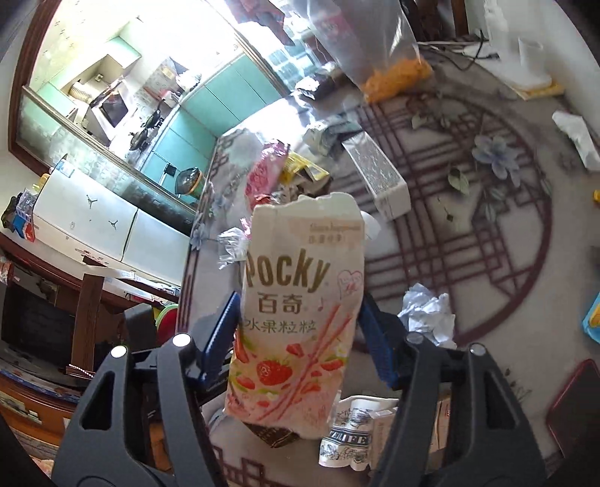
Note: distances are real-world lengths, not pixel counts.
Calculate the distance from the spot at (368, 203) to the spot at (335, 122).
About 16.7 cm.
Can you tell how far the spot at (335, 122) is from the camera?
About 35.9 cm.
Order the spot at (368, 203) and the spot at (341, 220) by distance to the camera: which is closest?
The spot at (341, 220).
